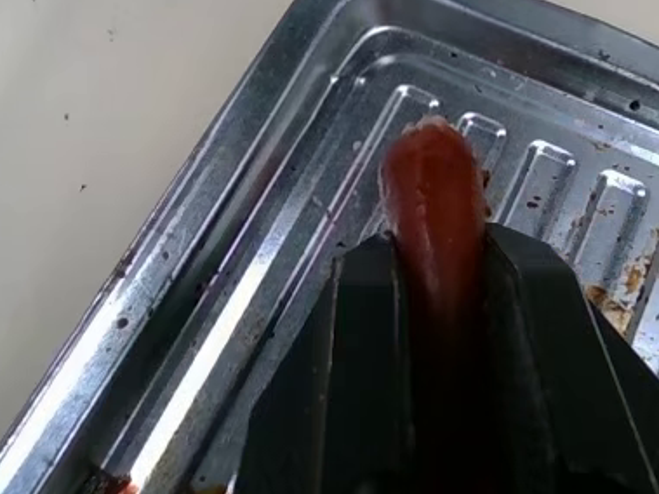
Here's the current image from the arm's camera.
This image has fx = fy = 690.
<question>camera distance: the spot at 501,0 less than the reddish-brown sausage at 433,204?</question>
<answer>No.</answer>
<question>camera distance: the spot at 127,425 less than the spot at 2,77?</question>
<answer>Yes.</answer>
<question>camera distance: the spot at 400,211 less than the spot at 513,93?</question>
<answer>Yes.</answer>
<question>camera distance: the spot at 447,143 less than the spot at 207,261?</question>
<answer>Yes.</answer>
